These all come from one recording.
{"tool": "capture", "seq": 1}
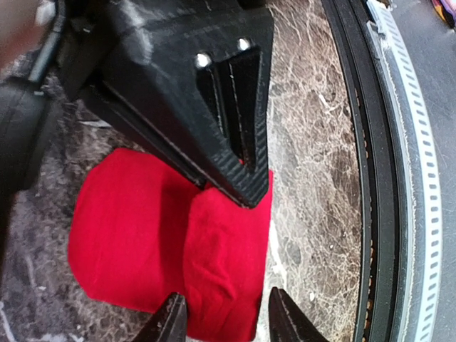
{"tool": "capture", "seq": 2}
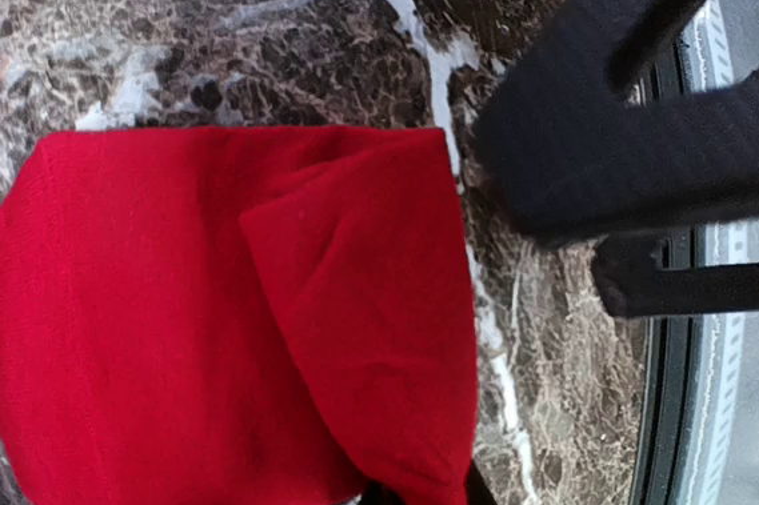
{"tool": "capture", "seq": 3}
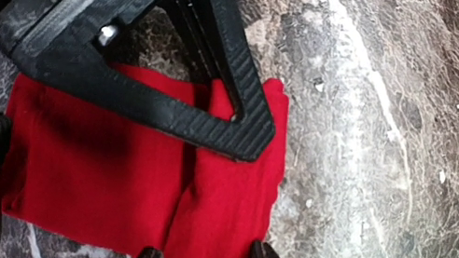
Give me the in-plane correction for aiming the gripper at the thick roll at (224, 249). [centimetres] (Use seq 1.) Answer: 0.1 left, 2.1 up
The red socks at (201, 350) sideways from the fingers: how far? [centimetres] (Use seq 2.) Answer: 3.8 left
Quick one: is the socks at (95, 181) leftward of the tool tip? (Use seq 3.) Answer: Yes.
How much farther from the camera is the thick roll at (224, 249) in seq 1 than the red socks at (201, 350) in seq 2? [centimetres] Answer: 2.1
